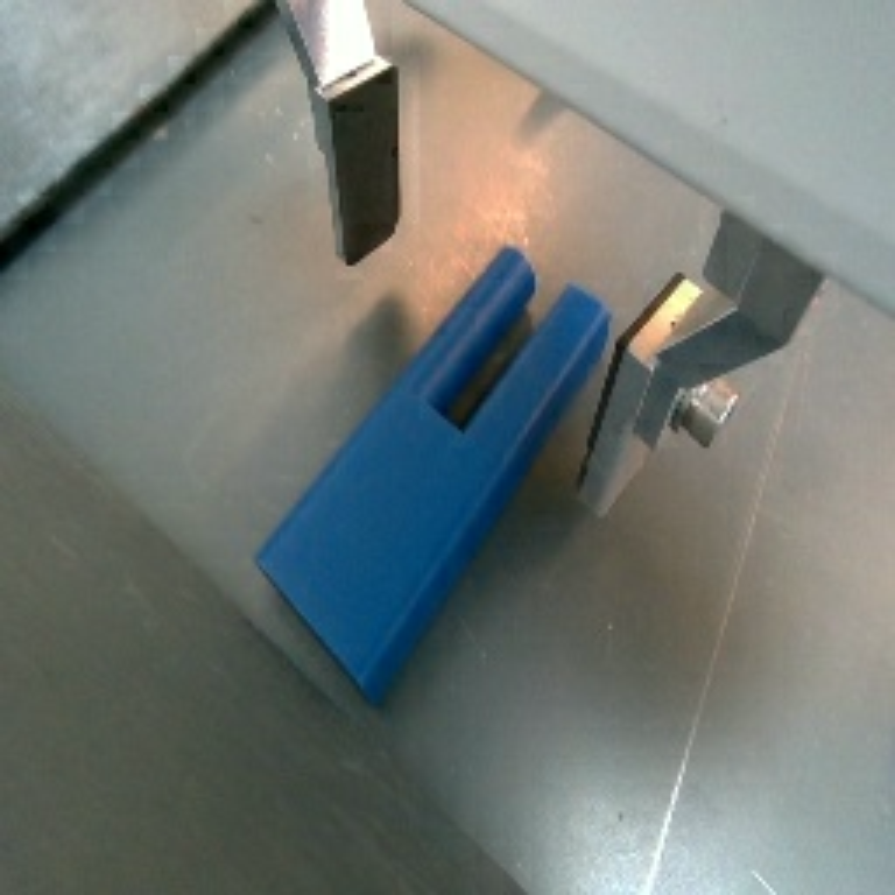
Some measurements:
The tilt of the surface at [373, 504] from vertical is 88°.
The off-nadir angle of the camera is 34°.
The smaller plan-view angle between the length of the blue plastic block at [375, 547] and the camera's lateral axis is 51°.
